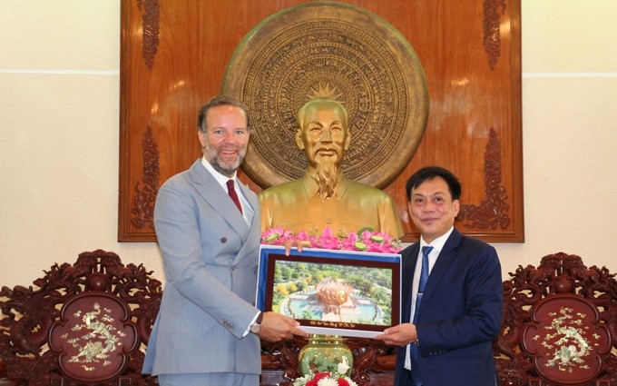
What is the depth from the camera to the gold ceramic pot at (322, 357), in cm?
304.1
